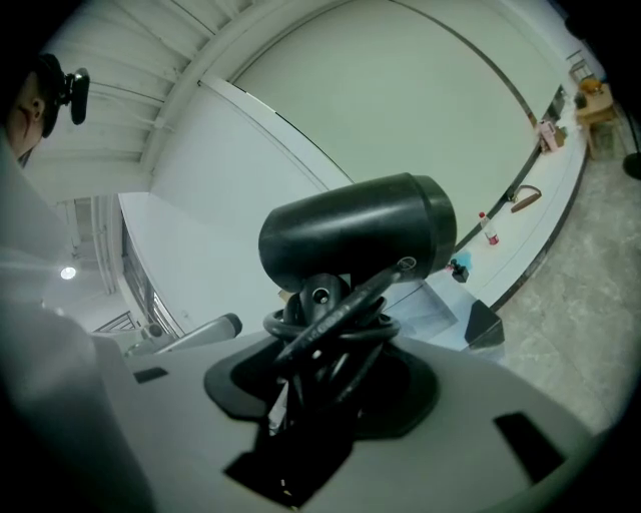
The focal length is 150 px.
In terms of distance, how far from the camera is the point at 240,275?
0.898 meters

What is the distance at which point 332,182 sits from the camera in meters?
0.616

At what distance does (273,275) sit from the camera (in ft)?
0.363

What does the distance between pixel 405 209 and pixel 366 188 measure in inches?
1.20

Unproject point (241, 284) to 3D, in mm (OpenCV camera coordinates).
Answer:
(-520, 197, 916)

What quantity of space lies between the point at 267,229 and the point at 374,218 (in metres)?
0.075

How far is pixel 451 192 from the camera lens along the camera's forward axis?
672mm

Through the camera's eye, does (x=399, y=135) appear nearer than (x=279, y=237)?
No

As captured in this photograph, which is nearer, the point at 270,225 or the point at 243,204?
the point at 270,225

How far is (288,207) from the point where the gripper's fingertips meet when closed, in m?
0.090

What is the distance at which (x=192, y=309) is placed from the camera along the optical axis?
1.180 meters

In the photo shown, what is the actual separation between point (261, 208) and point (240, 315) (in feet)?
2.588

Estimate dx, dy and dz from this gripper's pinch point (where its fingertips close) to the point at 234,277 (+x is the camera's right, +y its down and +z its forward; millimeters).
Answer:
(-563, 99, 808)

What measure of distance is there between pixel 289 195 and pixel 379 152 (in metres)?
0.537

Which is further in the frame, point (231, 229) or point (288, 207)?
point (231, 229)

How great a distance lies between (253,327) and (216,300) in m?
0.372

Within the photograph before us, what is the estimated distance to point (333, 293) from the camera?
0.094 metres

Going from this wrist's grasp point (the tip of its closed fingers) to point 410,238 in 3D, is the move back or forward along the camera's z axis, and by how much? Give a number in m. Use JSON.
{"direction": "back", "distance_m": 0.026}

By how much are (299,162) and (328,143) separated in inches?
10.08

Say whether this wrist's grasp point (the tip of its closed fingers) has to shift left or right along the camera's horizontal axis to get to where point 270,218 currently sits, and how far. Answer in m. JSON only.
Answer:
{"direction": "left", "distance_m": 0.032}

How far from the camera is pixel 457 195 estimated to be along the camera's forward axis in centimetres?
66.8

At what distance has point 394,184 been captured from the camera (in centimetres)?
9.0

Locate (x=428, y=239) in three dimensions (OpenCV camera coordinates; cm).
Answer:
(6.3, -0.8, 7.8)

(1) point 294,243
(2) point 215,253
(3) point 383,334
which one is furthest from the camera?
(2) point 215,253

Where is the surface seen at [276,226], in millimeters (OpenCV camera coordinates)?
(-32, -20, 107)

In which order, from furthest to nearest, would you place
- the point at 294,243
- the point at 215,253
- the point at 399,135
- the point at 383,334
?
the point at 215,253 > the point at 399,135 > the point at 294,243 > the point at 383,334

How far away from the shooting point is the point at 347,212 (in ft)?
0.306
